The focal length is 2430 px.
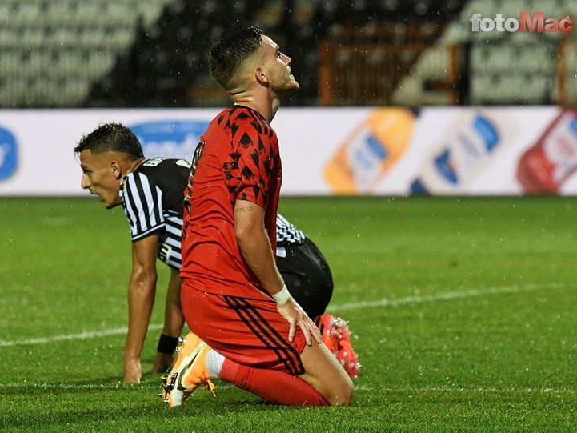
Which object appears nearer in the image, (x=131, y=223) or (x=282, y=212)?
(x=131, y=223)

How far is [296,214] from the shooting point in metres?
35.1

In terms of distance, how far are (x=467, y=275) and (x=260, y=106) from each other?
511 inches

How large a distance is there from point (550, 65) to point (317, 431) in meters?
34.5

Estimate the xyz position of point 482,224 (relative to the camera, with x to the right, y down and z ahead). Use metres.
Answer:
(2.57, 0.11, 32.29)

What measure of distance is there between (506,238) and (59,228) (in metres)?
6.78

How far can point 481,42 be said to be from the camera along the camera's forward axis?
4347 centimetres

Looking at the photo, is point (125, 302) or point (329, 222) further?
point (329, 222)

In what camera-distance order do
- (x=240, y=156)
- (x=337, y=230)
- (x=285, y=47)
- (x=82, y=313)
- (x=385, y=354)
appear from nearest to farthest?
(x=240, y=156) → (x=385, y=354) → (x=82, y=313) → (x=337, y=230) → (x=285, y=47)

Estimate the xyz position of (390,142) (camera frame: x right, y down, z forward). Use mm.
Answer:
(1644, -1181, 38971)

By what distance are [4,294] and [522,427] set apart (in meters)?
11.8

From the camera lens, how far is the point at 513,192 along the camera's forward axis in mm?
38787

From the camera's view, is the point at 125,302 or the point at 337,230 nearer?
the point at 125,302

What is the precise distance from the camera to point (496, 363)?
43.8ft

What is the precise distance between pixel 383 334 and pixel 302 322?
644 cm

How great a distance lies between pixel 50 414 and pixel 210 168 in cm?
120

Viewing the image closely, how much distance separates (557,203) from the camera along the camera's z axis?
38.2 metres

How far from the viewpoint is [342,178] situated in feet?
128

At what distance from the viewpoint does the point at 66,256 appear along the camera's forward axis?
85.0 feet

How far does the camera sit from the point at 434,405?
9.98 metres

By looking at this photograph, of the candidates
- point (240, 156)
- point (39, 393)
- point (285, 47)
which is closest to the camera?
point (240, 156)

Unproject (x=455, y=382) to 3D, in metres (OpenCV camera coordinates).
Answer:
(0.84, 0.83, 12.17)

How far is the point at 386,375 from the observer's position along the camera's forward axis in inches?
498
